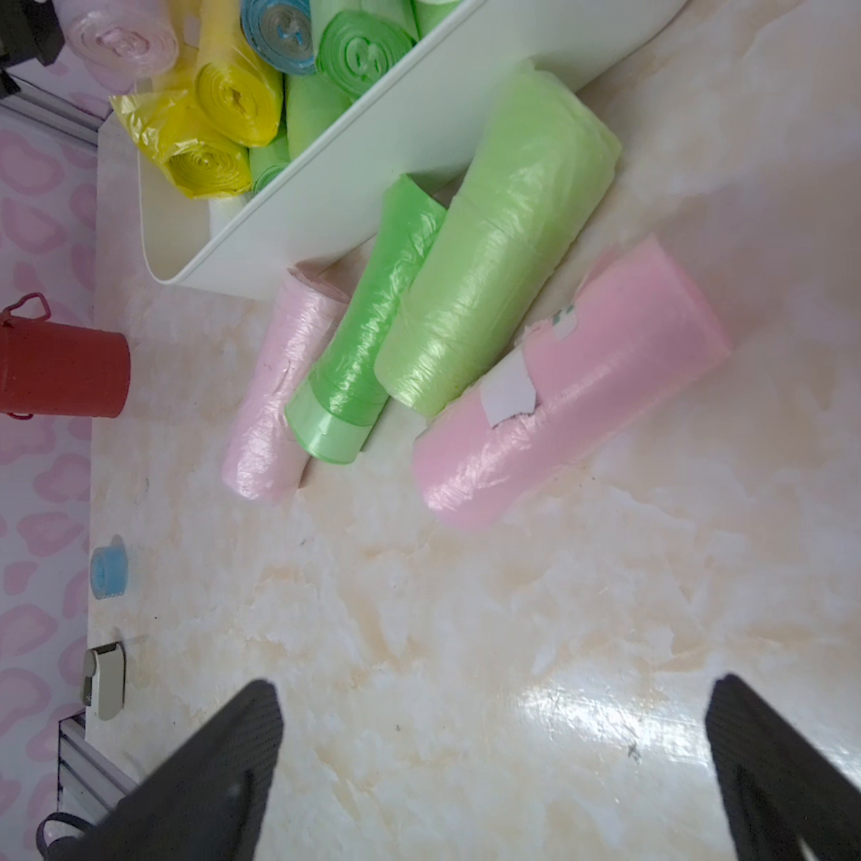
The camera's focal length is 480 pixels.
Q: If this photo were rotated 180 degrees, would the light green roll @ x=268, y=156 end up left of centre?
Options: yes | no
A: no
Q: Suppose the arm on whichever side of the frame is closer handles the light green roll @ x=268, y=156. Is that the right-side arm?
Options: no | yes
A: no
